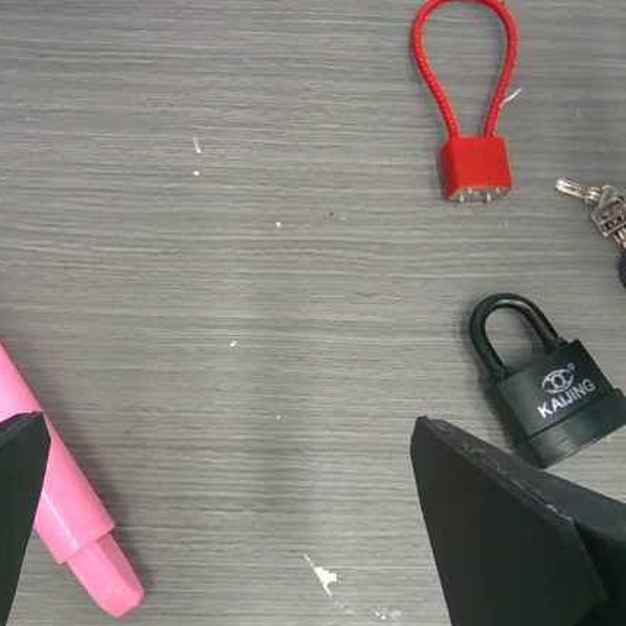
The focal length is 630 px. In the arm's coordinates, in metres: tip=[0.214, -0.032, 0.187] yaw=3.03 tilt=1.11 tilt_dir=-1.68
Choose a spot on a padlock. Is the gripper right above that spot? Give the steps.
Padlock: pixel (560, 405)
Going straight down, the gripper lands at: (230, 470)
Offset right in the image ≈ 0.162 m
Offset up in the image ≈ 0.029 m
Image right, in the arm's axes = (cos(yaw), sin(yaw)) = (cos(3.03), sin(3.03)) = (-0.994, 0.111)
Image up, in the arm's axes = (-sin(yaw), cos(yaw)) = (-0.111, -0.994)
Move = offset right × image right + offset up × image up = 0.162 × (-0.994, 0.111) + 0.029 × (-0.111, -0.994) = (-0.164, -0.011) m
Target = tip + move = (0.214, -0.032) + (-0.164, -0.011) = (0.050, -0.043) m
Length of the move = √((-0.164)² + (-0.011)²) = 0.164 m
Lined up (within 0.02 m)? 0.164 ≥ 0.02, so no
